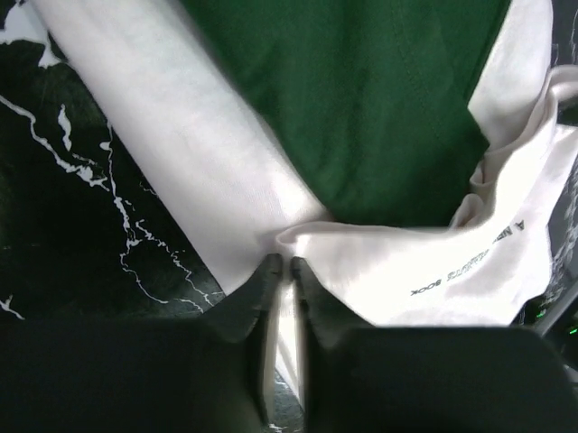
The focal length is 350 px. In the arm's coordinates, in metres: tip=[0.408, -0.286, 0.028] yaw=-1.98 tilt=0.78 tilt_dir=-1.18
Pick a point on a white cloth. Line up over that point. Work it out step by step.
White cloth: at (218, 169)
Where the gripper would land: (285, 265)
Error right in the picture ~ -0.026 m
Error up in the picture ~ 0.043 m
Picture right, in the arm's axes = (cos(yaw), sin(yaw)) = (cos(-1.98), sin(-1.98)) = (-0.398, -0.917)
Picture up, in the arm's axes = (-sin(yaw), cos(yaw)) = (0.917, -0.398)
Move = error right * picture right + error up * picture up = -0.026 * (-0.398, -0.917) + 0.043 * (0.917, -0.398) = (0.050, 0.007) m
Target = tip + move = (0.408, -0.286) + (0.050, 0.007) = (0.458, -0.279) m
Length of the move = sqrt(0.050**2 + 0.007**2) = 0.050 m
Already lined up (within 0.02 m)? 0.050 >= 0.02, so no
